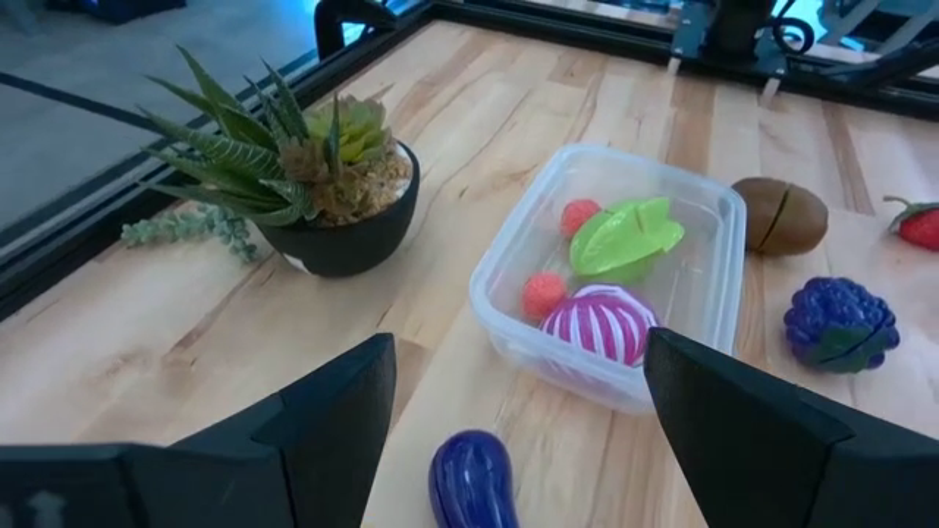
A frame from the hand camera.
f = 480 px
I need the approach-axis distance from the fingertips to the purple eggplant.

That'd be 5.2 centimetres.

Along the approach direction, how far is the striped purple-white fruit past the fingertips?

11.1 centimetres or so.

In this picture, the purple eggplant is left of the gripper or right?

Left, no doubt.

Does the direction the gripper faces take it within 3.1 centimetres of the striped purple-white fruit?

Nope

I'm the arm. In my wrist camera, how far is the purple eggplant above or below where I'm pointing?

8.8 centimetres down in the wrist view.

